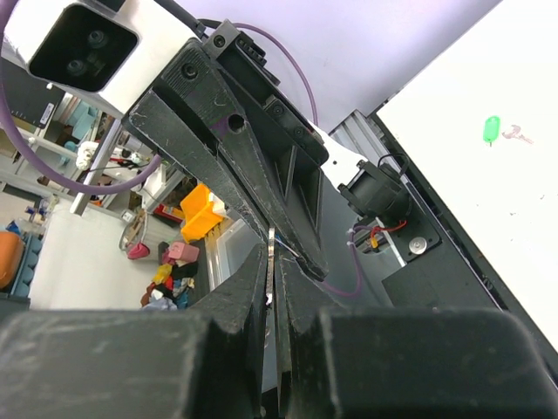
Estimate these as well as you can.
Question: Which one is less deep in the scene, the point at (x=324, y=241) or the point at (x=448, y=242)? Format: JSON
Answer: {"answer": "point at (x=448, y=242)"}

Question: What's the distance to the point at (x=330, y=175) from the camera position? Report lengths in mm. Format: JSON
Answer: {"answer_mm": 536}

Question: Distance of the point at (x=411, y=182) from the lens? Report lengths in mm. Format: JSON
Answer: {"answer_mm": 632}

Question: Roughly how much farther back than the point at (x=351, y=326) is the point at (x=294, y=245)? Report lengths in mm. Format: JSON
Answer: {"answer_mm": 117}

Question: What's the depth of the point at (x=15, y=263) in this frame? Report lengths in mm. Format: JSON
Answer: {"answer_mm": 2009}

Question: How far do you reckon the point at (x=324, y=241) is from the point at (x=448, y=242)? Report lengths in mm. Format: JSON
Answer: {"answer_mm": 253}

